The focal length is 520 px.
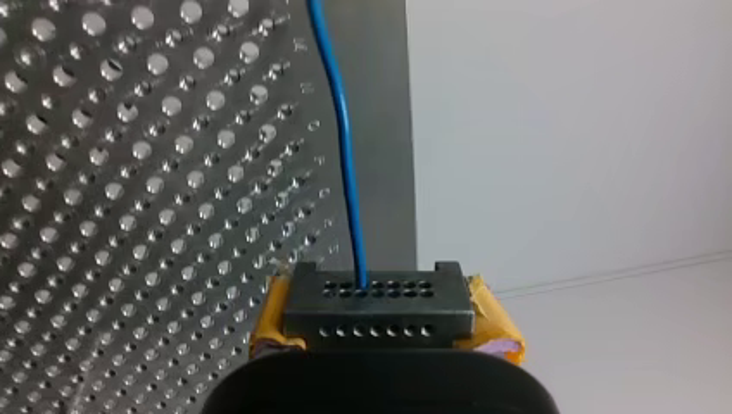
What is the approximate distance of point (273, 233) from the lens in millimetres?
290

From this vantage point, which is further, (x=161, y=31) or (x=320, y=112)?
(x=320, y=112)

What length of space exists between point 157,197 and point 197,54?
7.9 cm

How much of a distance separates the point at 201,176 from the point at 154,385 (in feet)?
0.555

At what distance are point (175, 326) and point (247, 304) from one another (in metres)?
0.048

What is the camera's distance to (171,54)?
0.748 ft

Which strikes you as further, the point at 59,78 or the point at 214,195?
the point at 214,195

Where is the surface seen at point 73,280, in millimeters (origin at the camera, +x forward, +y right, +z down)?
(288, -163, 32)

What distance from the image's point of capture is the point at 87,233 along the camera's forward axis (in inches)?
10.74

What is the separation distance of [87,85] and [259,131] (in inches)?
3.02

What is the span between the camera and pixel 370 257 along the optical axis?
1.021 ft

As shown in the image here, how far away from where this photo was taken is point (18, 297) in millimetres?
289

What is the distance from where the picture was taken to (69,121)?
23.8cm

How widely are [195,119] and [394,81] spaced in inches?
3.79

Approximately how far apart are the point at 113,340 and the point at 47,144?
0.132 metres

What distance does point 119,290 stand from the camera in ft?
0.975

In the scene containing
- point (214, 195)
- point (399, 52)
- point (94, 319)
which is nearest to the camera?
point (399, 52)

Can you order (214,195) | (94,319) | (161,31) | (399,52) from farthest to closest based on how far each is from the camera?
1. (94,319)
2. (214,195)
3. (399,52)
4. (161,31)

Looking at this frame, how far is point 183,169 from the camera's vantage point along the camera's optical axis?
10.24 inches

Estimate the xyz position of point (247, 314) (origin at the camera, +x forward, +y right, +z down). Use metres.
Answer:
(0.323, -0.075, 0.058)

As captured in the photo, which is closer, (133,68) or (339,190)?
(133,68)

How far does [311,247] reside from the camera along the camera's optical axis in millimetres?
300

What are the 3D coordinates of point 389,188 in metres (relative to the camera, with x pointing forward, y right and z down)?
(0.285, 0.012, -0.018)
